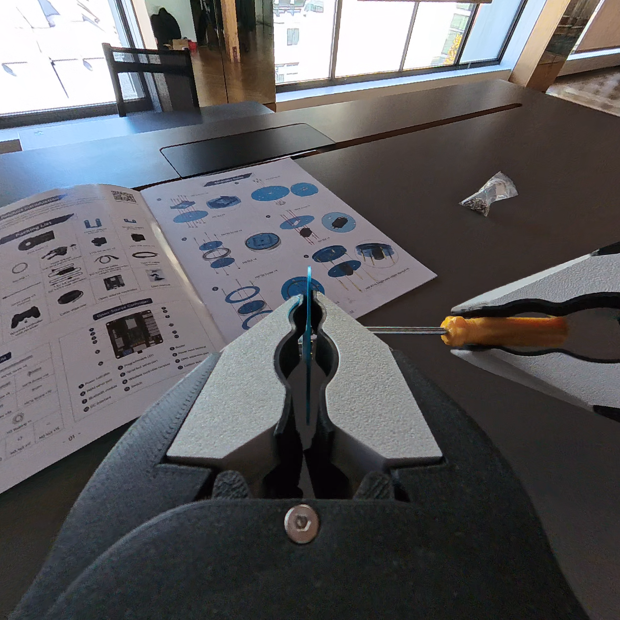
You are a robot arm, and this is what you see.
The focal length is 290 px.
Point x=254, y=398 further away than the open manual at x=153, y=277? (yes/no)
No.
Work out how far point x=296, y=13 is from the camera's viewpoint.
Close to 309.5 centimetres.
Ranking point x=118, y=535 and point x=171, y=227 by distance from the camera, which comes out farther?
I think point x=171, y=227.
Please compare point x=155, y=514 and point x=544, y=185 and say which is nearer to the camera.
Point x=155, y=514 is the nearer one.
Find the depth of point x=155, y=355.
About 19.8 centimetres from the camera.
